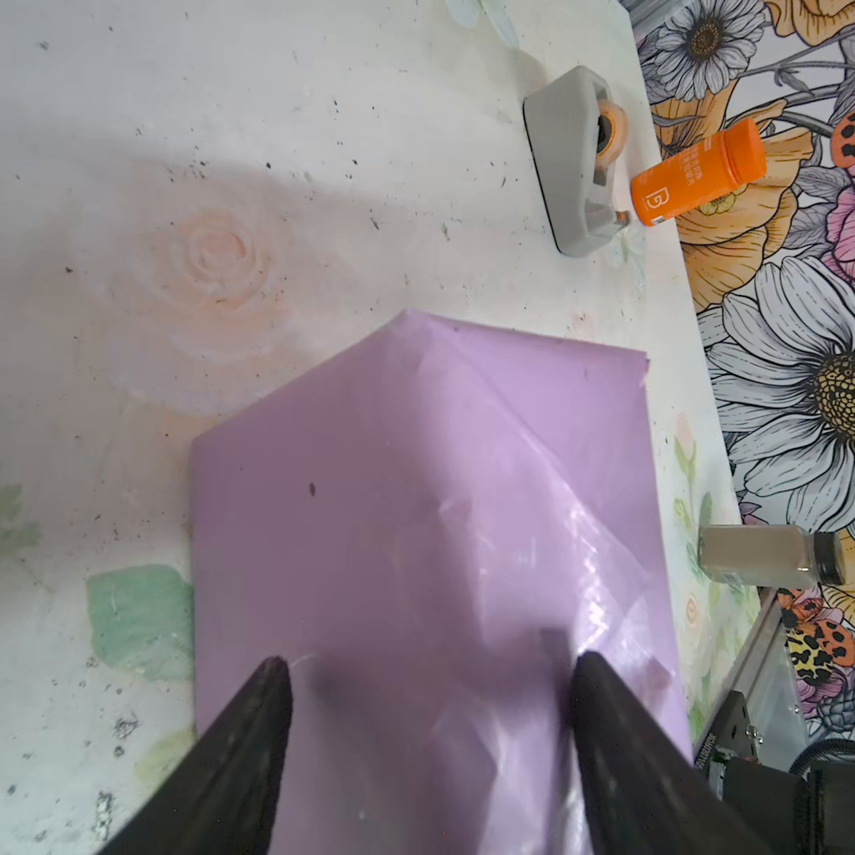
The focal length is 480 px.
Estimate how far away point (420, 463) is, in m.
0.08
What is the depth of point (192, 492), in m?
0.17
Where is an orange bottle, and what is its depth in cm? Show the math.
Position in the image: (714, 167)
Edges: (686, 149), (711, 200)
Apparent size = √((711 - 686)² + (200 - 149)²) = 57 px
True size ≈ 5.2 cm
Distance from the camera = focal length × true size / apparent size = 480 × 5.2 / 57 = 43.8 cm
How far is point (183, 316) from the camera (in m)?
0.18
